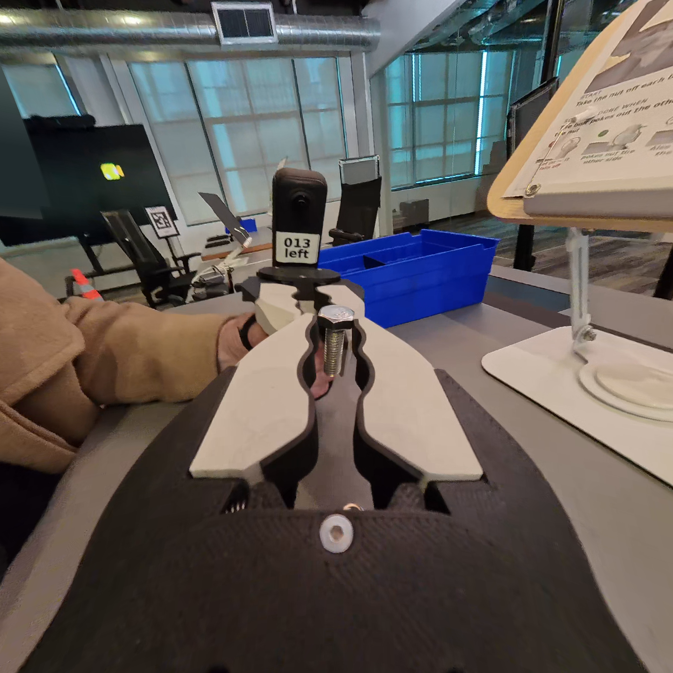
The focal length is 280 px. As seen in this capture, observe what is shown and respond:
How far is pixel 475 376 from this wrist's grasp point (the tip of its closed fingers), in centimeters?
23.1

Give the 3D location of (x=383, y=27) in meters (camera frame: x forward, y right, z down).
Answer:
(3.793, 0.629, -4.145)

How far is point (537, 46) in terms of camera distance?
14.786 ft

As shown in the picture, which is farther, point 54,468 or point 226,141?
point 226,141

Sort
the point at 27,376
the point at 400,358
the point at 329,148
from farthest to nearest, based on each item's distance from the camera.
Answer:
1. the point at 329,148
2. the point at 27,376
3. the point at 400,358

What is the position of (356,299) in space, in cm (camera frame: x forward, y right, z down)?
(19.8, 1.4, -2.6)

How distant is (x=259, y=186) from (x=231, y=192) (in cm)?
47.6

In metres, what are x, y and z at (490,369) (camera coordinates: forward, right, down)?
(0.312, 0.171, 0.037)

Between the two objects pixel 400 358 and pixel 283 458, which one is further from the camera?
pixel 400 358

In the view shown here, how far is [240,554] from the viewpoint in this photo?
4.7 cm

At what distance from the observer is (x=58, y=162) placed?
9.386ft

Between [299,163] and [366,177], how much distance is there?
11.591 feet

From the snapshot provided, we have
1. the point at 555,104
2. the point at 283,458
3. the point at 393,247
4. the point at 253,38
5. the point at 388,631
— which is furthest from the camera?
the point at 253,38

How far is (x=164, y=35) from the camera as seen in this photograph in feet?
10.200

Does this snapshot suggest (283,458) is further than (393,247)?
No

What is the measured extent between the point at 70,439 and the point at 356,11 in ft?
19.500

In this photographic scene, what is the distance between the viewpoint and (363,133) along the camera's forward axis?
476.9 centimetres

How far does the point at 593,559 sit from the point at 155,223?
133.47 inches

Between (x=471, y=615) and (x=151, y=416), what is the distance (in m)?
0.377

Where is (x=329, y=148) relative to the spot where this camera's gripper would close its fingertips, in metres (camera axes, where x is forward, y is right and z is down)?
(4.752, -0.125, -3.260)

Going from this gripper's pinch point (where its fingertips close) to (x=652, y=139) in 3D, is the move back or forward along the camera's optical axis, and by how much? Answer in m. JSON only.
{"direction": "forward", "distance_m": 0.057}

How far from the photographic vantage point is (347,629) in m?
0.040

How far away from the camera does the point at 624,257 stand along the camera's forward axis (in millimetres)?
2694

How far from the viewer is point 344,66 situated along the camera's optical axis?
4434mm

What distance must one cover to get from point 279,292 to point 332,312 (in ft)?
0.241

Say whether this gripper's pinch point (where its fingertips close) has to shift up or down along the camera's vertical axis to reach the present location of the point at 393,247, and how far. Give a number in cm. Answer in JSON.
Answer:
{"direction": "up", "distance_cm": 18.0}

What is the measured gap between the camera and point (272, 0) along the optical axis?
355.7 centimetres
